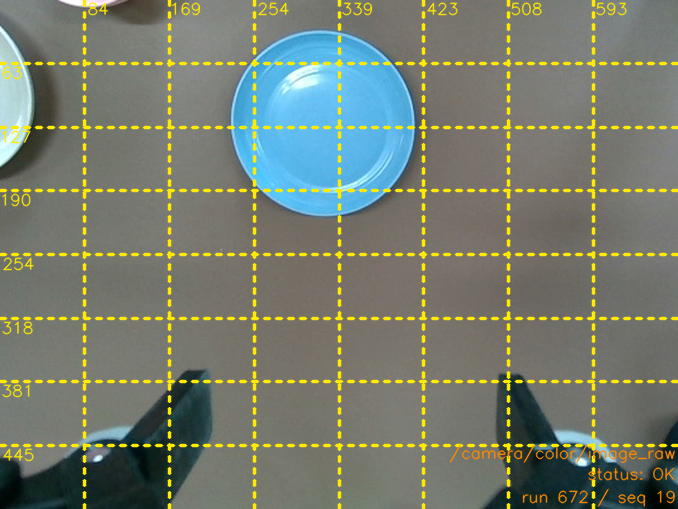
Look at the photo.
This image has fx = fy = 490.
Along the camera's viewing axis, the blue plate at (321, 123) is 21.6 in out.
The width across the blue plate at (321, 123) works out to 8.0 in.
